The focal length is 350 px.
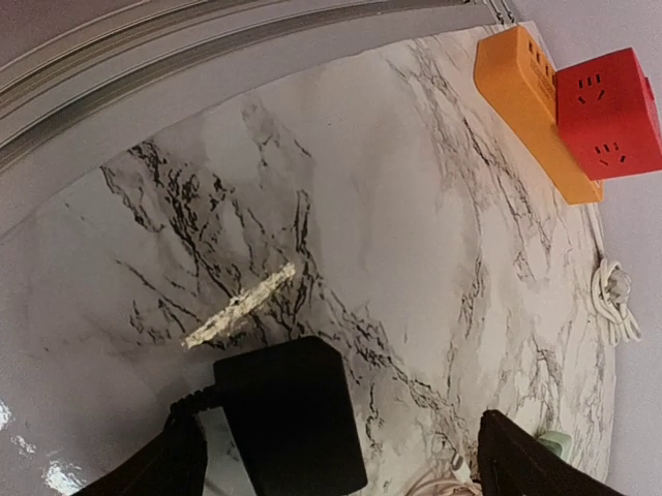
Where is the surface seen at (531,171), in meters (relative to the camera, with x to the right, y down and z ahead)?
(0.134, -0.058, 0.212)

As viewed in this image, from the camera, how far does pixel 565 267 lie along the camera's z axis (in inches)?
9.63

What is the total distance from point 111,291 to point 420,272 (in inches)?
4.69

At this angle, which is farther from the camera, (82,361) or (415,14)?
(415,14)

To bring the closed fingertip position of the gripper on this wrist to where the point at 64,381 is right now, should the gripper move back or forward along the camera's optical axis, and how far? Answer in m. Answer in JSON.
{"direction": "back", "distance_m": 0.017}

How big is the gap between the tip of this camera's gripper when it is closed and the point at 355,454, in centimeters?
0.9

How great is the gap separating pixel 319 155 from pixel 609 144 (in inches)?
6.81

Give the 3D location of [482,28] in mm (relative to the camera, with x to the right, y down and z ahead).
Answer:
(99, -156, 191)

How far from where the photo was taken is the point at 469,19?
20.3 centimetres

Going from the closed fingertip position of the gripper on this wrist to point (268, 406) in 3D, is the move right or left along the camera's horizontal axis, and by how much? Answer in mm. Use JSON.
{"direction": "left", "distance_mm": 19}

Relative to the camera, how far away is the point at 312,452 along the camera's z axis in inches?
3.56

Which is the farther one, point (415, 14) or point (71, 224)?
point (415, 14)

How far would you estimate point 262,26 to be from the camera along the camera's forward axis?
0.380ft

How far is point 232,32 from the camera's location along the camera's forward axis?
0.11 meters

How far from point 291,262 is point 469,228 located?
3.88 inches

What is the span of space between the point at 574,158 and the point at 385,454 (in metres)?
0.22

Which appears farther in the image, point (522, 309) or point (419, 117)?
point (522, 309)

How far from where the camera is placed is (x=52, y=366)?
2.90 inches

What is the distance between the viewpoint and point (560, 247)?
239mm

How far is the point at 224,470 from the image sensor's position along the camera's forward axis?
0.10 metres

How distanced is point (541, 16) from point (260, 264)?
359 mm

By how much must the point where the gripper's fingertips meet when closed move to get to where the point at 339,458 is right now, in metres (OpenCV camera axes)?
(0.000, 0.008, 0.000)

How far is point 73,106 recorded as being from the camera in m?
0.08

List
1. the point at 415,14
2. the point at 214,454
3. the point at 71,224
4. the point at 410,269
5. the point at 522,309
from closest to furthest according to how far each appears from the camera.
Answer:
1. the point at 71,224
2. the point at 214,454
3. the point at 410,269
4. the point at 415,14
5. the point at 522,309

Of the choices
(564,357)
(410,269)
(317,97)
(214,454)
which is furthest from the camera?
(564,357)

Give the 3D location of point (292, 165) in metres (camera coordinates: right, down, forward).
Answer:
(-0.016, -0.031, 0.117)

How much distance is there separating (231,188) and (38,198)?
0.06 meters
